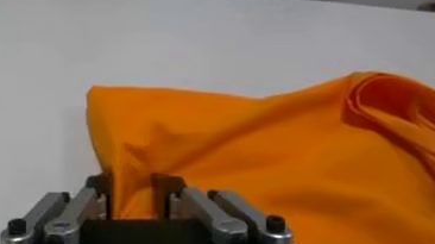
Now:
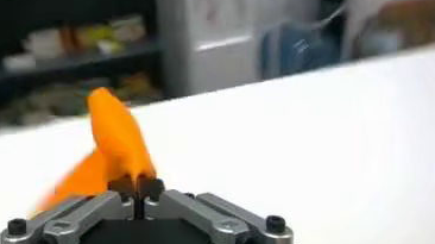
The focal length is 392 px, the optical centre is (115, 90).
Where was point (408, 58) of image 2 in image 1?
[379, 10]
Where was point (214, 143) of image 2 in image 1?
[173, 19]
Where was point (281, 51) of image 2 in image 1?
hidden
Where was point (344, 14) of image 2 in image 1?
hidden
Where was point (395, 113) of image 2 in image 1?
[361, 41]
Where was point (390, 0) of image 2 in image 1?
hidden
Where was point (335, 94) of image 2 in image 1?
[306, 16]
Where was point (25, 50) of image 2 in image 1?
out of view
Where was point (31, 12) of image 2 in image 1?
out of view
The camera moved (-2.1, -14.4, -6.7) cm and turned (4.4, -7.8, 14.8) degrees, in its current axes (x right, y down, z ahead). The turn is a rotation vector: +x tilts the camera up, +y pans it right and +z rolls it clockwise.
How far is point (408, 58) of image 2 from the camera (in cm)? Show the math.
In image 1: (379, 10)
Lens distortion: small
Without the rotation = (379, 10) rotated by (-4.4, 7.8, -14.8) degrees = (428, -43)
Parallax in y = -43 − 58 = -101 px
Pixels from centre = -43 − 90 = -133 px
Depth = (focal length × move down − pixels from centre × move ahead) ÷ parallax = (392 × (-14.4) − (-133) × (-6.7)) ÷ (-101) = (-5644.8 − 891.1) ÷ (-101) = -6535.9 ÷ (-101) = 64.7 cm
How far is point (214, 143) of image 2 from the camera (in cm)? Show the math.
In image 1: (173, 19)
Lens distortion: small
Without the rotation = (173, 19) rotated by (-4.4, 7.8, -14.8) degrees = (211, 28)
Parallax in y = 28 − 143 = -115 px
Pixels from centre = 28 − 90 = -62 px
Depth = (focal length × move down − pixels from centre × move ahead) ÷ parallax = (392 × (-14.4) − (-62) × (-6.7)) ÷ (-115) = (-5644.8 − 415.4) ÷ (-115) = -6060.2 ÷ (-115) = 52.7 cm
